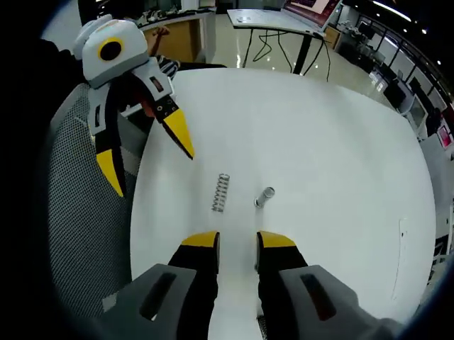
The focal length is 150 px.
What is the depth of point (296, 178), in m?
0.222
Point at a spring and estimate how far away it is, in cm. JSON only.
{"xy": [218, 205], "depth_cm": 20.3}
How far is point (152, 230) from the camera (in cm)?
18.4
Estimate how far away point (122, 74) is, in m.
0.106
